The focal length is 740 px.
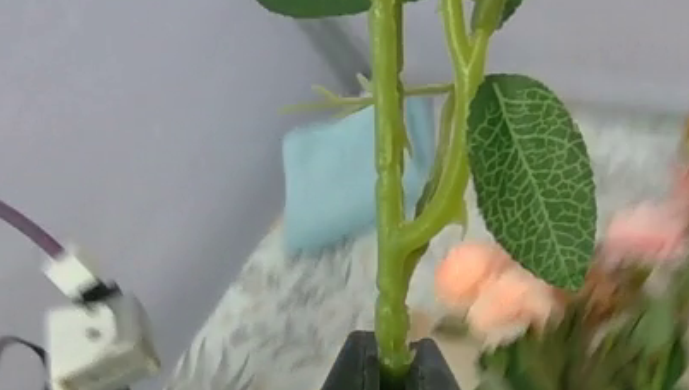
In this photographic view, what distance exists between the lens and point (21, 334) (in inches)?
28.00

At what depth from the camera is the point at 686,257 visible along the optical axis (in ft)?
1.539

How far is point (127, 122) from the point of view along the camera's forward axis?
748 mm

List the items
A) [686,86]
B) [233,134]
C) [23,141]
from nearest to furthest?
[686,86] < [23,141] < [233,134]

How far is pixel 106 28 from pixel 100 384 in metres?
0.452

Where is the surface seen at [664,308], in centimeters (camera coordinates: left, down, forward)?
(-21.0, 7.4, 46.7)

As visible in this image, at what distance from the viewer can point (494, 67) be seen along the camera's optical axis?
73.2 cm

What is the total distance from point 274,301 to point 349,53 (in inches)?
12.84

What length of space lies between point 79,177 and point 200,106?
14.6 centimetres

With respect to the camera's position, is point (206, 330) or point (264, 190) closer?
point (206, 330)

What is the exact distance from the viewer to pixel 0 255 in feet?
2.256

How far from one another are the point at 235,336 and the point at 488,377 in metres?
0.303

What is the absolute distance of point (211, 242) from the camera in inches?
32.76

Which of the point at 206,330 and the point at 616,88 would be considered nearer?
the point at 616,88

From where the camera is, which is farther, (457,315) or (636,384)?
(457,315)

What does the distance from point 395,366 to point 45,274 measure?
66.8 centimetres

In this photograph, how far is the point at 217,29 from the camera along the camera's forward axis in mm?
796

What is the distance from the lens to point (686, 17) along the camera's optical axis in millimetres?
530

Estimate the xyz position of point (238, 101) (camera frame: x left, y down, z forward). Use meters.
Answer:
(0.113, -0.099, 0.828)

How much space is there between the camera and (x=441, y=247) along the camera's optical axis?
2.151 ft

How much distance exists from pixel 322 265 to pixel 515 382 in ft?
0.911

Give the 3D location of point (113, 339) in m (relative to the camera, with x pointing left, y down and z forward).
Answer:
(0.106, 0.067, 0.344)

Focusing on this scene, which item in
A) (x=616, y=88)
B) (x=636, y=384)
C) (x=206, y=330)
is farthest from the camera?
(x=206, y=330)
